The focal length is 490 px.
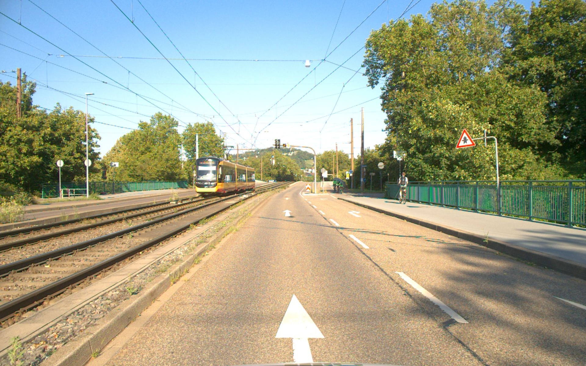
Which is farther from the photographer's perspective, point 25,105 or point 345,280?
point 25,105

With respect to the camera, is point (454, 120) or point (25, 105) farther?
point (25, 105)

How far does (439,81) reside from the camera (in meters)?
40.5

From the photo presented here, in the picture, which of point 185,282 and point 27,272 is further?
point 27,272

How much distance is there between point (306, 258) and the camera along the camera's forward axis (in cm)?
987

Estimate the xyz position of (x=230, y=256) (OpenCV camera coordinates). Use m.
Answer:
(-1.38, 1.50, 10.17)

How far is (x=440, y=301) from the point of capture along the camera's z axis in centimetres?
629

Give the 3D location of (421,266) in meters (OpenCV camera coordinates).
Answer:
(2.28, 1.51, 9.09)

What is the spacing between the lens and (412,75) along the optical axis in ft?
139

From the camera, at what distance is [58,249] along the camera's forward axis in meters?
11.2

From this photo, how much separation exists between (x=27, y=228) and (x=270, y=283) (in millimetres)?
12620

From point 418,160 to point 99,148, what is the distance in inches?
1389

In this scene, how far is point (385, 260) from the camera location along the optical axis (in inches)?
382

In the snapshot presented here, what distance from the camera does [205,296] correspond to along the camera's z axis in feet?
21.1

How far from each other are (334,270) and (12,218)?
13.5 metres

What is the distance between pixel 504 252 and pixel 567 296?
4438mm

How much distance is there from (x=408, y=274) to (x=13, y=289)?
19.9ft

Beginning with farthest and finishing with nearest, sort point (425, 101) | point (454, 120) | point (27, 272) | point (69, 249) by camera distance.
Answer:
point (425, 101) → point (454, 120) → point (69, 249) → point (27, 272)

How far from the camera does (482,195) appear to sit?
843 inches

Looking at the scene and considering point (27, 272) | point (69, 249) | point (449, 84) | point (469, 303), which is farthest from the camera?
point (449, 84)

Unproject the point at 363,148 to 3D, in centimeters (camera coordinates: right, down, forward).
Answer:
(943, -441, 7134)

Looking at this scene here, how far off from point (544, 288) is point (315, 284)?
132 inches

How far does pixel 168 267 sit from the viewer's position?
7914 mm
